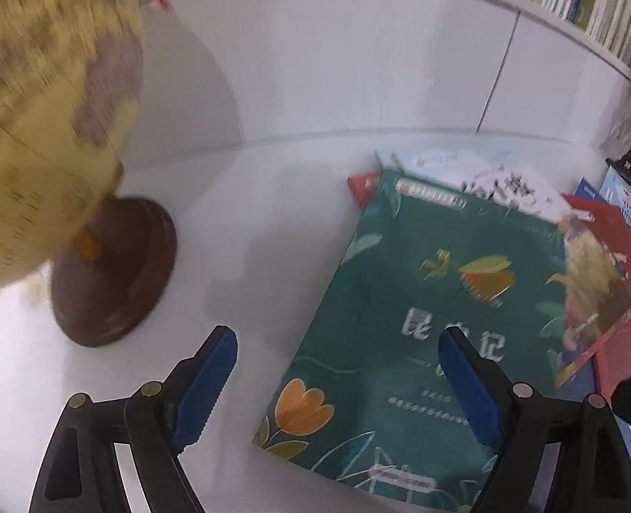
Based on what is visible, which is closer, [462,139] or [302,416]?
[302,416]

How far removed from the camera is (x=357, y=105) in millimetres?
262

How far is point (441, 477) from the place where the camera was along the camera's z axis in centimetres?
11.1

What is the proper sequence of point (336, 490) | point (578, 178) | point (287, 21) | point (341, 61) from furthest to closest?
point (578, 178) > point (341, 61) > point (287, 21) > point (336, 490)

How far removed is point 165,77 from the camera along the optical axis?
0.647 ft

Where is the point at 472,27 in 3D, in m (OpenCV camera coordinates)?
(0.149, -0.224, 0.186)

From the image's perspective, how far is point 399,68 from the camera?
230 mm

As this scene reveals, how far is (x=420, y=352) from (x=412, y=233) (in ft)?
0.27

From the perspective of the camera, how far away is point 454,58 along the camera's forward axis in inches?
8.61

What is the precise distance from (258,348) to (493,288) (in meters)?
0.15

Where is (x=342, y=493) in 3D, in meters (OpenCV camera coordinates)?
(0.012, 0.130, 0.120)

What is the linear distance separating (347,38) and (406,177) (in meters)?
0.14

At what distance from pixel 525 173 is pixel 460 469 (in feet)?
0.91

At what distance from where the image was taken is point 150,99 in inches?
8.29

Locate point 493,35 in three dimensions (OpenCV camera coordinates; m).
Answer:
(0.178, -0.228, 0.190)

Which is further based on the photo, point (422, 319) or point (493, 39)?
point (493, 39)

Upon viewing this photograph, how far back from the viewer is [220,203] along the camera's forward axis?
0.23m

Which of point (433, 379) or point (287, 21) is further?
point (287, 21)

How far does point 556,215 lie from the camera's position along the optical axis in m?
0.20

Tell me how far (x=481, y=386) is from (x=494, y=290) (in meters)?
0.11

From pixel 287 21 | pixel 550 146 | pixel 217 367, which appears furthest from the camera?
pixel 550 146

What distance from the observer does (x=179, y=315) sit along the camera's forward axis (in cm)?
17.9
